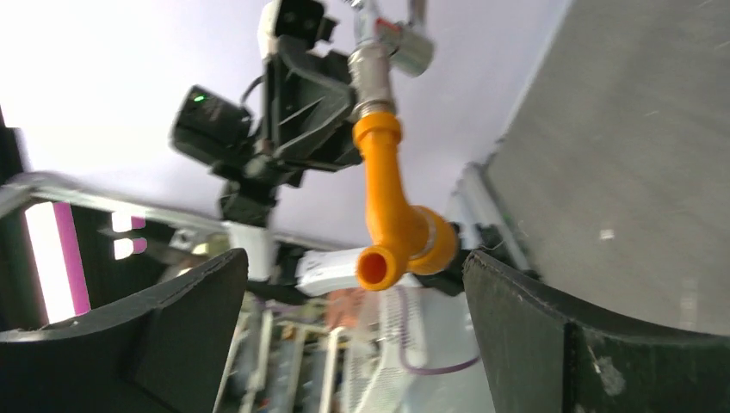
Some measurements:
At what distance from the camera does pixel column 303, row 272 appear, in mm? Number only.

600

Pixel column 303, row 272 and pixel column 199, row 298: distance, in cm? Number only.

50.2

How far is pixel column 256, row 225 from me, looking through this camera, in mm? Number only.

458

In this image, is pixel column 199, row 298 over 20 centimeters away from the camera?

No

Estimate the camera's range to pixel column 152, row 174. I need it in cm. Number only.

81.6

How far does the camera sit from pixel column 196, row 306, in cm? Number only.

10.4

